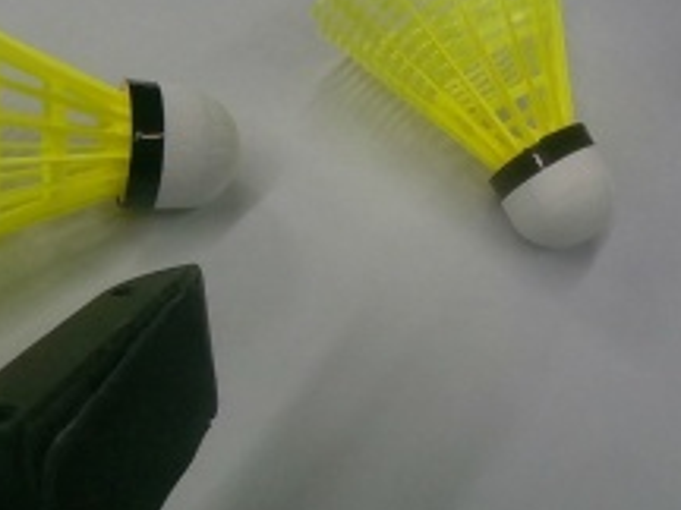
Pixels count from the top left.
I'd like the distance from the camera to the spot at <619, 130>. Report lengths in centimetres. Around 19.1 centimetres.
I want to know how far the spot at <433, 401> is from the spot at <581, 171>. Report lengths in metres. I'd say 0.061 metres.
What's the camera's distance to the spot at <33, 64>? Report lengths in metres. That's 0.134 metres.
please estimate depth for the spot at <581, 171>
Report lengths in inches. Looks like 5.8 inches.
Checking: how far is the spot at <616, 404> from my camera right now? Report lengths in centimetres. Approximately 14.8 centimetres.
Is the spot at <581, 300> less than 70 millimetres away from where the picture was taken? Nope.
